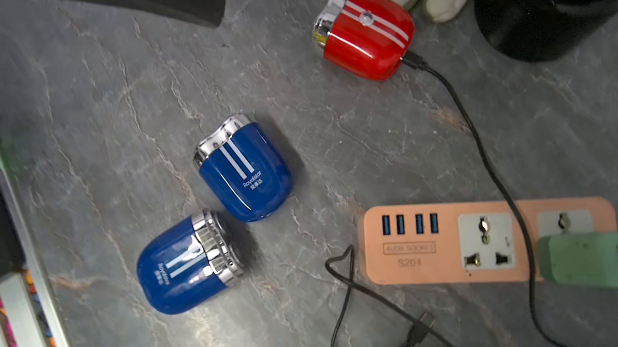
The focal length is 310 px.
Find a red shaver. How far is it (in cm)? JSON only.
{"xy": [363, 29], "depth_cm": 22.4}
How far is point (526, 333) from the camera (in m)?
0.222
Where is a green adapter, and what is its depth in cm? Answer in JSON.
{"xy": [615, 258], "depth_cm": 15.3}
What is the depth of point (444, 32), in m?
0.253
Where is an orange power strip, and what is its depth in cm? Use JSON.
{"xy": [453, 241], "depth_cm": 20.3}
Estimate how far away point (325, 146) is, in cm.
24.9
